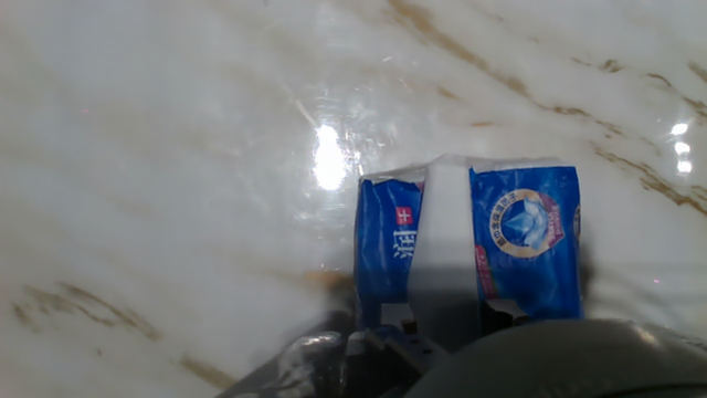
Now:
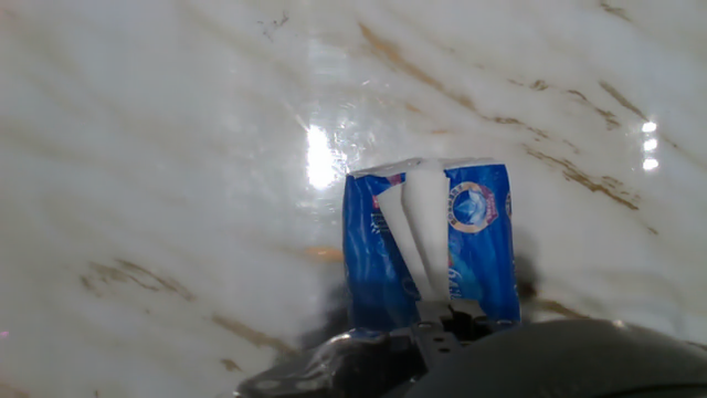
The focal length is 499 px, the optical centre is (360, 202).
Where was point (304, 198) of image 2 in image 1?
[305, 208]
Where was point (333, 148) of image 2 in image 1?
[342, 144]
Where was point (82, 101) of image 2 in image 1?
[22, 78]
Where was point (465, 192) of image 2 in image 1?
[519, 203]
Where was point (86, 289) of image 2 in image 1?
[22, 321]
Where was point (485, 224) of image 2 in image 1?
[546, 247]
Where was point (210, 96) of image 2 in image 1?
[186, 74]
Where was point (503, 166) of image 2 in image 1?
[572, 169]
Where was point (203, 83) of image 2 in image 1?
[177, 57]
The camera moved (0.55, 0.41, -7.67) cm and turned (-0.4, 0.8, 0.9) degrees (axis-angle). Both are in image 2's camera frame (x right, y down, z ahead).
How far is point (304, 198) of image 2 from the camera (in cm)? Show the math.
Match in image 1: (305, 208)
Lens distortion: small
Without the rotation = (305, 208) rotated by (0.4, -0.8, -0.9) degrees = (298, 205)
Parallax in y = 205 - 198 = 7 px, too small to triangulate
Depth: about 33.5 cm
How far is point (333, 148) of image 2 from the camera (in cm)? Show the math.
Match in image 1: (342, 144)
Lens distortion: small
Without the rotation = (342, 144) rotated by (0.4, -0.8, -0.9) degrees = (334, 141)
Parallax in y = 141 - 148 = -7 px, too small to triangulate
Depth: about 33.6 cm
